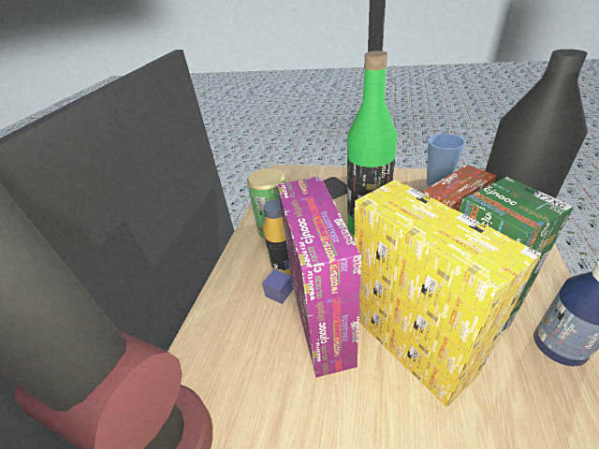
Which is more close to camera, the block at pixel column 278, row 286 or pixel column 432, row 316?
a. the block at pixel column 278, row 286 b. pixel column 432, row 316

b

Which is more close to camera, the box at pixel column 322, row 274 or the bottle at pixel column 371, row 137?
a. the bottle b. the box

b

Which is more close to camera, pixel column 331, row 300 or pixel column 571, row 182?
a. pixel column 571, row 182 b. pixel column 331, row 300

b

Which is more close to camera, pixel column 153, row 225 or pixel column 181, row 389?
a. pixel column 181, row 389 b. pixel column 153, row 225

a

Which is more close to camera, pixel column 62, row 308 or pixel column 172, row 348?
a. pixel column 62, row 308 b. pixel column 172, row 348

a

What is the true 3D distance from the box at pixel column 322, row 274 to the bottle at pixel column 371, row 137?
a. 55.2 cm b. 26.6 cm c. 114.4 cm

b

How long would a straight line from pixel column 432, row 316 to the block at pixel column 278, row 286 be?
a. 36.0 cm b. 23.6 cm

b

